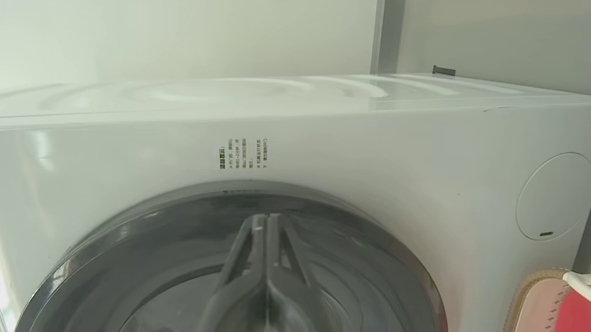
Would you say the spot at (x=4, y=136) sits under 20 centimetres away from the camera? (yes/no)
no
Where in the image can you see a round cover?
(x=555, y=197)
